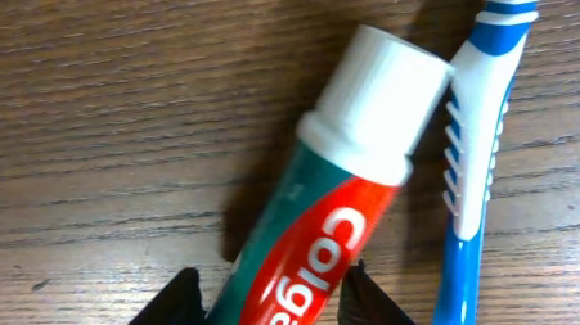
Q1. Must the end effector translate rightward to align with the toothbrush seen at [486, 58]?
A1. yes

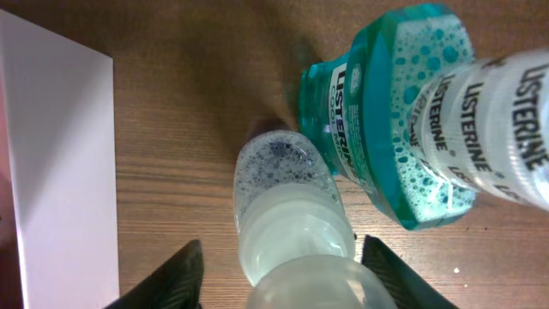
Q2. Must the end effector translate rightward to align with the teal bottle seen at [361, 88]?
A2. yes

